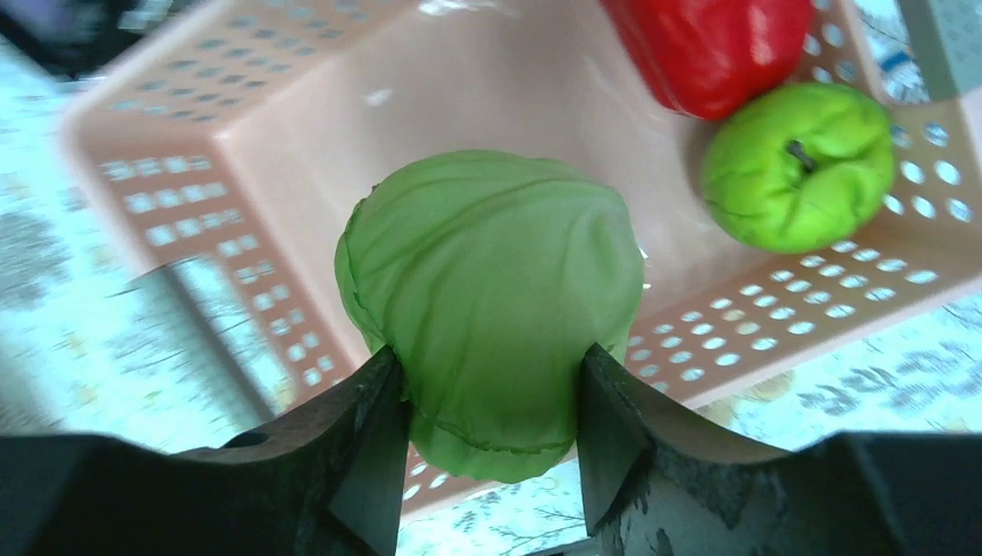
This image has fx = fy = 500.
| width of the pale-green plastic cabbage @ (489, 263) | 6.7 cm |
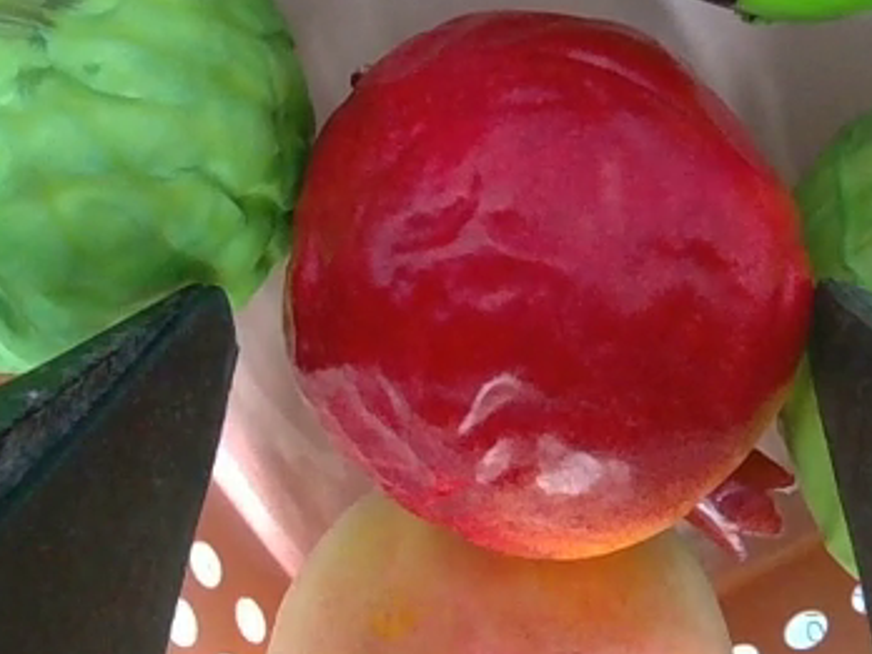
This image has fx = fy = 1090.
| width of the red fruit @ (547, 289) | 7.0 cm |
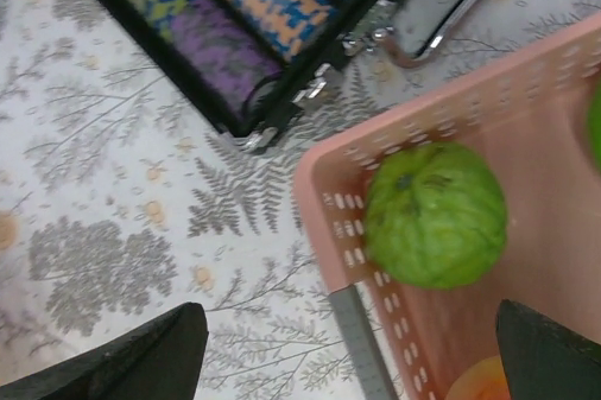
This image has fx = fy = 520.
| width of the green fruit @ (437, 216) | 6.5 cm |
